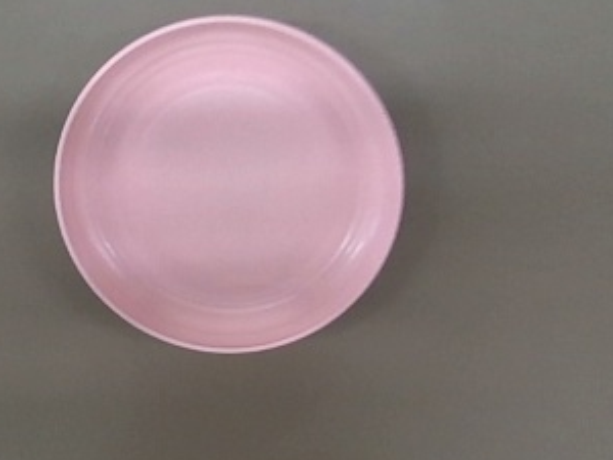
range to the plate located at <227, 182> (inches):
19
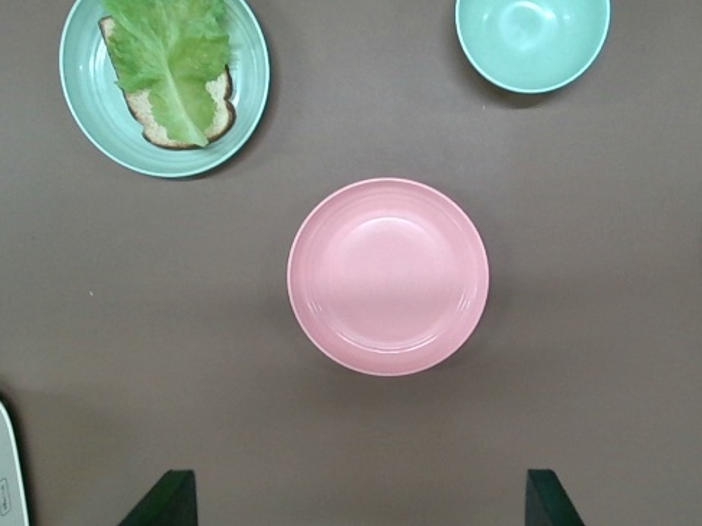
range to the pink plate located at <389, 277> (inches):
22
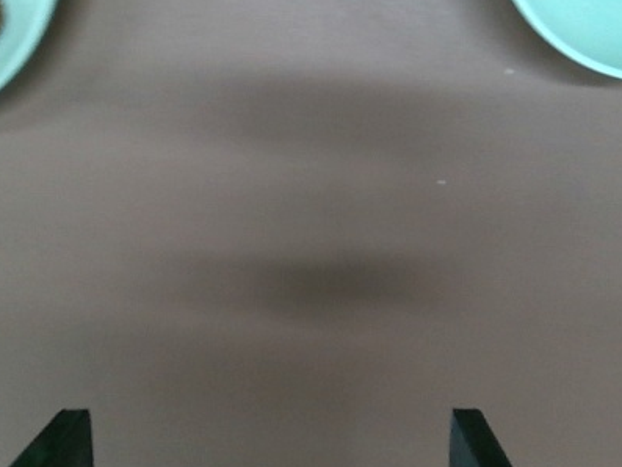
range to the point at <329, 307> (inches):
13
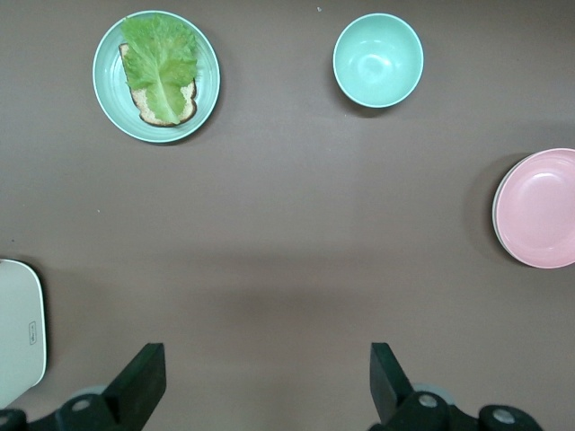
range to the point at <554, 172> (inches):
23
